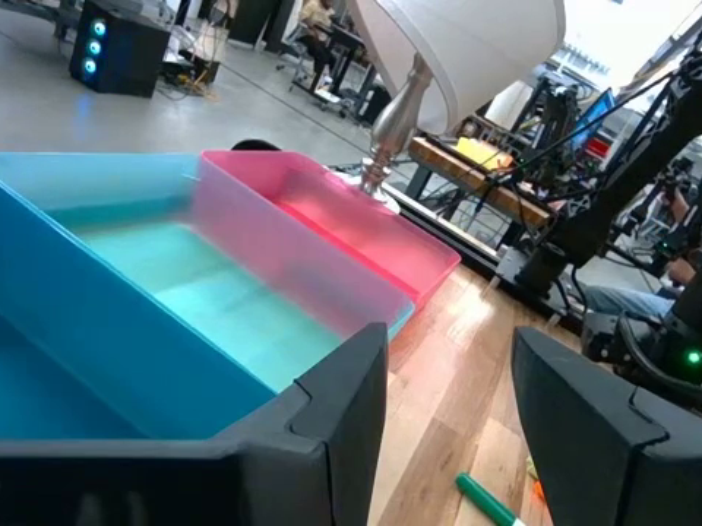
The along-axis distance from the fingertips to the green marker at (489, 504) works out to 15.0 centimeters.
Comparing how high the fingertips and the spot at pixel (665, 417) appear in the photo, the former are higher.
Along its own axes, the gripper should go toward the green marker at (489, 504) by 4.0 centimeters to the right and 20.6 centimeters down.
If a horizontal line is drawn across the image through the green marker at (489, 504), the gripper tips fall above it.
